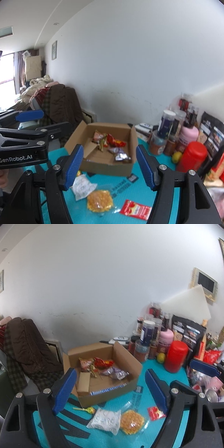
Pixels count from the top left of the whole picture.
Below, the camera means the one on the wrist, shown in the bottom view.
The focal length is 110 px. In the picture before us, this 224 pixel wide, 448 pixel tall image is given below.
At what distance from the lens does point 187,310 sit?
0.515 meters

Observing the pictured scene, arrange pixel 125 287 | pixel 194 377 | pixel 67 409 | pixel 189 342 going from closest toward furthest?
pixel 67 409, pixel 194 377, pixel 189 342, pixel 125 287

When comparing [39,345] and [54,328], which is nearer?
[39,345]

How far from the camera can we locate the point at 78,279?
0.637 meters

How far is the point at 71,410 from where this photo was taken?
0.960 feet

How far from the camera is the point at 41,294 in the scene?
0.752 meters

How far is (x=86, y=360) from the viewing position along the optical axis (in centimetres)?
45.7

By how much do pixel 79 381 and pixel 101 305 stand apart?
0.495 metres

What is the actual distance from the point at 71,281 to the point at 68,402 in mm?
742

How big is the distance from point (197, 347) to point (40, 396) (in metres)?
0.593

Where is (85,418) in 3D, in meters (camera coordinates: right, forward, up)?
(-0.092, 0.273, -0.281)

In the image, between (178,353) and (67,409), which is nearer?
(67,409)

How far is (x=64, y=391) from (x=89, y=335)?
74.9cm

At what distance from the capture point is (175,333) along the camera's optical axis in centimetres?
52.7

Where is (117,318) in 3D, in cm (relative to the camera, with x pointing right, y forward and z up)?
(3.4, 69.9, 11.5)

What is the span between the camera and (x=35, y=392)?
1.829 feet

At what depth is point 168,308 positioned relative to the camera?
0.559 meters
